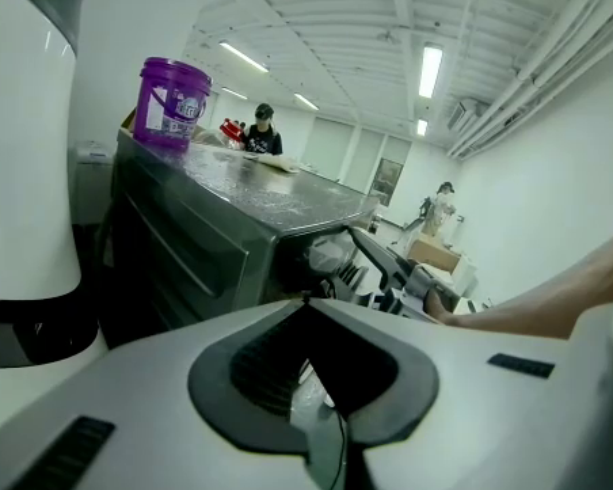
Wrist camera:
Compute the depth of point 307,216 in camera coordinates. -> Close to 229 mm.
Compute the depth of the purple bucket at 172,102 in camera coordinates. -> Close to 296 mm.
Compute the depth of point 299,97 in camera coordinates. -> Close to 3779 mm.
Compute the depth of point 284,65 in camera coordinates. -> Close to 3083 mm.
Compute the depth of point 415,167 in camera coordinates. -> Close to 4229 mm.
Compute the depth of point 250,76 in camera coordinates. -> Close to 3512 mm.
